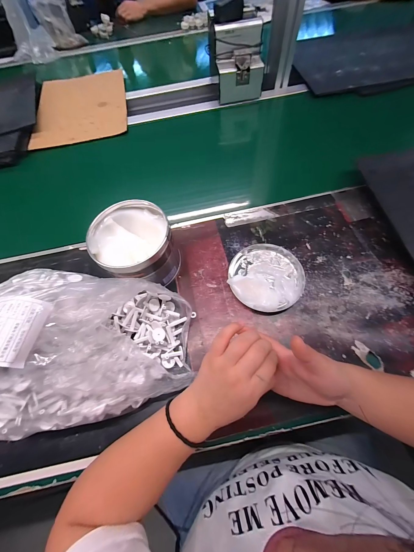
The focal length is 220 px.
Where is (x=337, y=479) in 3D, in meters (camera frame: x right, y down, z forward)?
(0.143, 0.224, 0.244)

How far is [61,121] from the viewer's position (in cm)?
71.4

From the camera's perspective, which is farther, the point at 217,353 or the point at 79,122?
the point at 79,122

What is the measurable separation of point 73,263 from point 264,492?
0.467 metres

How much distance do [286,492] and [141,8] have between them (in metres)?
1.703

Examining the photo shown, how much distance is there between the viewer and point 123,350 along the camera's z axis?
320 mm

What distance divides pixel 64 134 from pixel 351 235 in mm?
828

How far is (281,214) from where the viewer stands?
1.515ft

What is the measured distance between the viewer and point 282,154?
848mm

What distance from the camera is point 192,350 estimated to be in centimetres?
35.3

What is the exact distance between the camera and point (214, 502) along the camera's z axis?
263 mm

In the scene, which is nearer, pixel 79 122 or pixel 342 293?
pixel 342 293

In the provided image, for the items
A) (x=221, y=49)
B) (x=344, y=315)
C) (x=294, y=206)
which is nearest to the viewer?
(x=344, y=315)

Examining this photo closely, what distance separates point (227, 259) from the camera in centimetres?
42.4

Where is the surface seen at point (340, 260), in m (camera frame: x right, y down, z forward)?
(0.244, -0.029, 0.406)

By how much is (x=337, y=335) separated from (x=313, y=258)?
0.142m

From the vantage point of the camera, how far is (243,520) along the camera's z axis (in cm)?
22.9

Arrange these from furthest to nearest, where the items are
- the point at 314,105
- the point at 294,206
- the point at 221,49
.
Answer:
1. the point at 314,105
2. the point at 221,49
3. the point at 294,206

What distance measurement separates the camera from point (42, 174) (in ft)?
2.119

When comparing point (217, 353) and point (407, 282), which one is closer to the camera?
point (217, 353)

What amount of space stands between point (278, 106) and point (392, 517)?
0.963m

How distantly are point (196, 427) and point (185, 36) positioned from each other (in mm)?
1391

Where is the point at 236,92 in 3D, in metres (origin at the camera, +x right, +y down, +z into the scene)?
(0.086, -0.531, 0.641)
